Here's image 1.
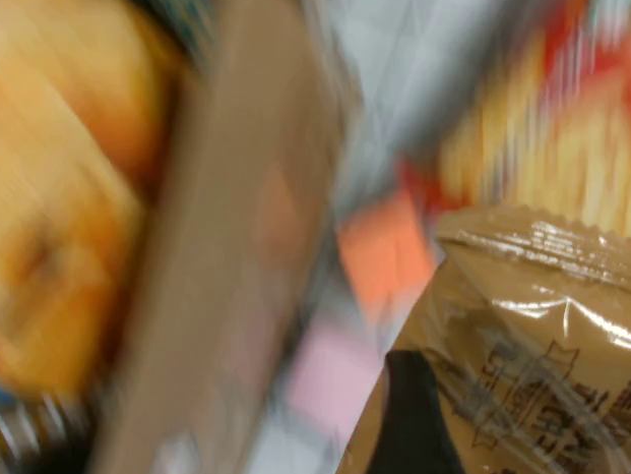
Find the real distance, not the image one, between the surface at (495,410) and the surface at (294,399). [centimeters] 18.1 cm
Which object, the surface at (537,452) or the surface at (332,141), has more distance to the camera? The surface at (332,141)
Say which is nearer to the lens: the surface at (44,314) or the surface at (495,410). The surface at (495,410)
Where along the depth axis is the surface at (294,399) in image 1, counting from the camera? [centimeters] 28.0 cm
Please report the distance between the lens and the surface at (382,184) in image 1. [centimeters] 30.3 cm
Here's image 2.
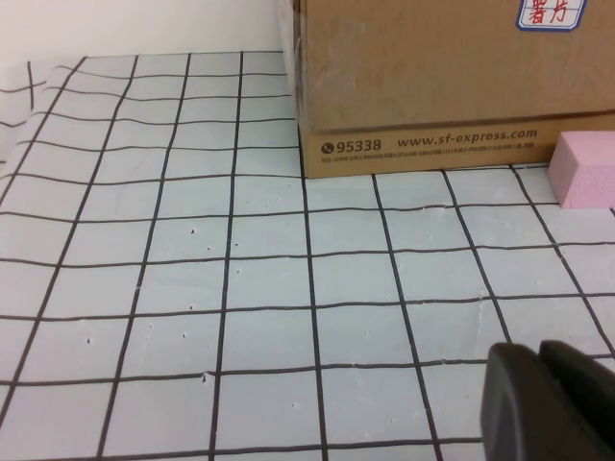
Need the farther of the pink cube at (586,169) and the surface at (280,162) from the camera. The surface at (280,162)
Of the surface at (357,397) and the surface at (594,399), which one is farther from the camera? The surface at (357,397)
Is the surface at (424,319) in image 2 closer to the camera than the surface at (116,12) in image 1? Nope
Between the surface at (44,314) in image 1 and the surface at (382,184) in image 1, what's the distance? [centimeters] 16.6 cm
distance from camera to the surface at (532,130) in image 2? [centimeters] 38.5 cm
